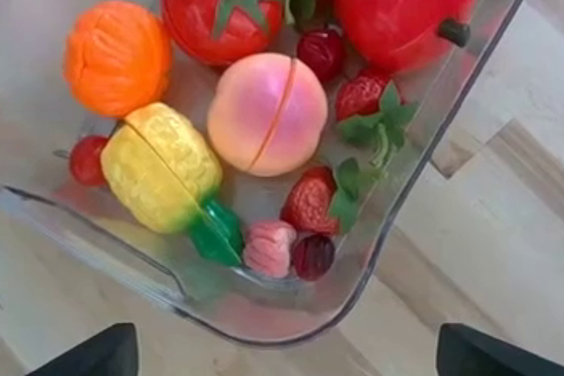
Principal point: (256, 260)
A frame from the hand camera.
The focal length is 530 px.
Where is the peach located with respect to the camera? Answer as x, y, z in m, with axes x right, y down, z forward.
(0.006, -0.061, 0.218)
